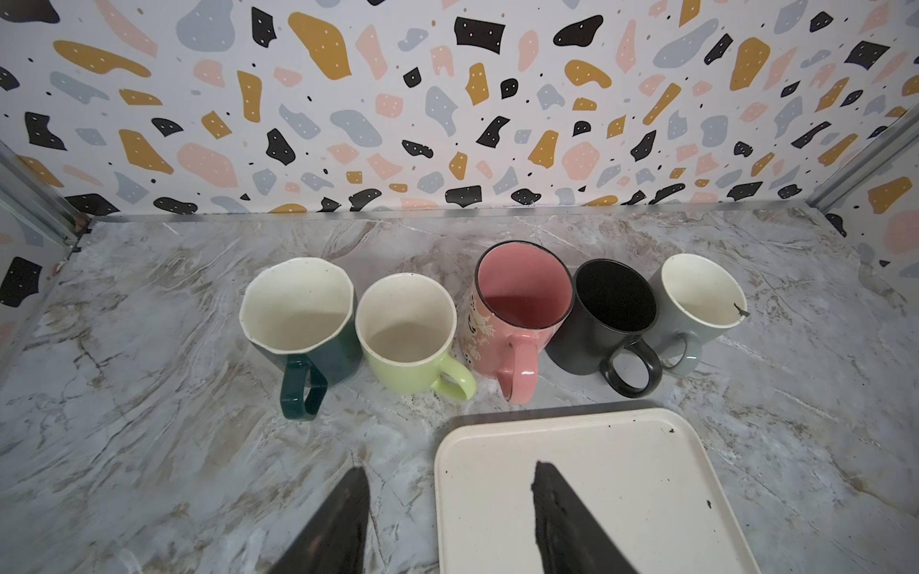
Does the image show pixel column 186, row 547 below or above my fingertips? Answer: Pixel column 186, row 547 appears below the fingertips in the image.
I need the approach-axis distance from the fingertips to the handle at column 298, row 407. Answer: 11.5 centimetres along the approach axis.
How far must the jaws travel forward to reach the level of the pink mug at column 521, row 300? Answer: Something like 24.5 centimetres.
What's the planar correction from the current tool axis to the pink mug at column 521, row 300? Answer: Go 7.6 centimetres to the right and 6.5 centimetres down.
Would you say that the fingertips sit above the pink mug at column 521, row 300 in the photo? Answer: No.
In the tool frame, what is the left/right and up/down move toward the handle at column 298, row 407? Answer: To center the handle at column 298, row 407 on the tool axis, the gripper moves 10.9 centimetres to the left and 8.0 centimetres down.
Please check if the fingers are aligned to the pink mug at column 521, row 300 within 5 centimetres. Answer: no
